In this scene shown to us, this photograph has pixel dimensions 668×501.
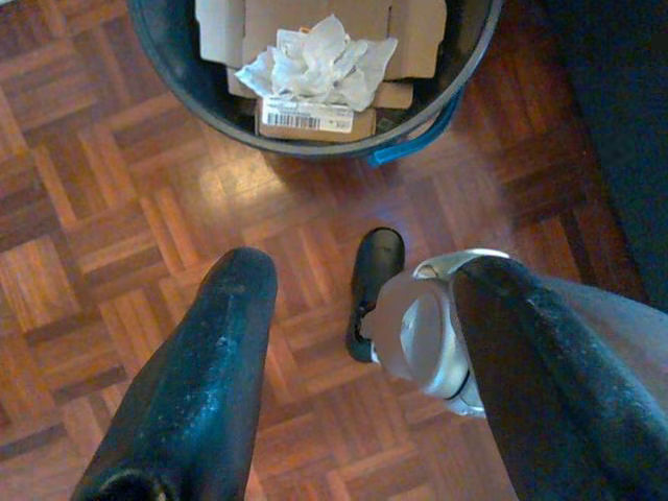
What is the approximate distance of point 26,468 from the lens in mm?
670

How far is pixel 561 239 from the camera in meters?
0.626

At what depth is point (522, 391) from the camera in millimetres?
72

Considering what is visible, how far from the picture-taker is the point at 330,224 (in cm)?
63.2

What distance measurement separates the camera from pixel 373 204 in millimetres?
629

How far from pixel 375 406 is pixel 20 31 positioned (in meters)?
0.772

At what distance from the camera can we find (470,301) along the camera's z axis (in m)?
0.097

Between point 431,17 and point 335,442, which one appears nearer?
point 431,17

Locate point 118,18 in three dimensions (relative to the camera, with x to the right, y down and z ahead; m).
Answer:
(-0.319, -0.343, 0.616)

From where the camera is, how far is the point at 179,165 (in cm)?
63.1

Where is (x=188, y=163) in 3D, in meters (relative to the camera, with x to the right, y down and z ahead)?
(-0.220, -0.130, 0.631)

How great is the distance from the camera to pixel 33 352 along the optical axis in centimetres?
65.5

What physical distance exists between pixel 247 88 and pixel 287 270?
0.280 metres

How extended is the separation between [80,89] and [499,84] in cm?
62.1

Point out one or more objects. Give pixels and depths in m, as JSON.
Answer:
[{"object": "black bin", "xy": [168, 53], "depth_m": 0.364}, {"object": "parquet floor", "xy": [95, 262], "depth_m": 0.644}]

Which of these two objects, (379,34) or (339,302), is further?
(339,302)

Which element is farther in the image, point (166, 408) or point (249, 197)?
point (249, 197)

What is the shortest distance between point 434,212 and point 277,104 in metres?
0.292
